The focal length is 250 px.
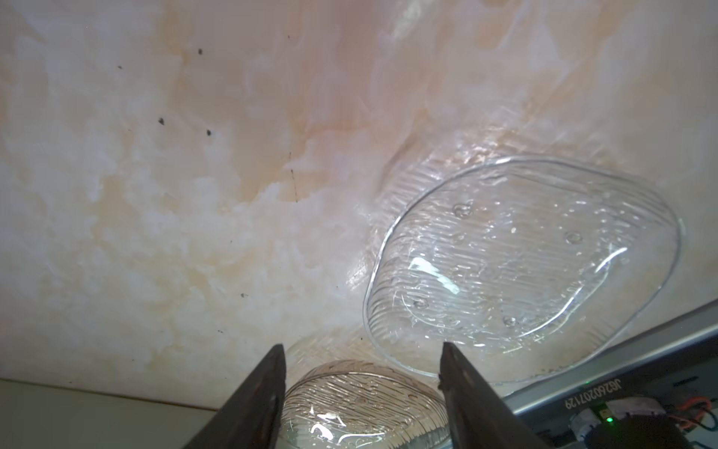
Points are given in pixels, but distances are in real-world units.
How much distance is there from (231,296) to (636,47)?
236mm

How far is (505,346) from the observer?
18.3 cm

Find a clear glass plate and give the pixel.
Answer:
[524,263]

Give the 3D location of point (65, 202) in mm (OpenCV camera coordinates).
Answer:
(-165, -8, 140)

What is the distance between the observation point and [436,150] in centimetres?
11.9

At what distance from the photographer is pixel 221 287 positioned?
0.165 m

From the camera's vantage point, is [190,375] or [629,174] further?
[190,375]

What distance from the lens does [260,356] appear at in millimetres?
201

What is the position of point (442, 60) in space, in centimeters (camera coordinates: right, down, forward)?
(3.4, -5.9, 10.2)

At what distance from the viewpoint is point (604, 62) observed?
0.100 meters

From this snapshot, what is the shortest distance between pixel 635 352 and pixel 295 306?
0.816 feet

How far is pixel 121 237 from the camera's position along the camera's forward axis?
0.150m

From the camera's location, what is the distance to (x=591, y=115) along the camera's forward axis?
10.9 cm

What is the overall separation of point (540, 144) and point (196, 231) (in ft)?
0.604

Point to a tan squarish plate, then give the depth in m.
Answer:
[361,404], 0.227 m

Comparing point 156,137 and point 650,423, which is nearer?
point 156,137

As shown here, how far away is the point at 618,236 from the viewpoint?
0.137 meters

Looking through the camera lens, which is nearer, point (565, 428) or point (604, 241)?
point (604, 241)

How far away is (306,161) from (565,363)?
23.6 centimetres
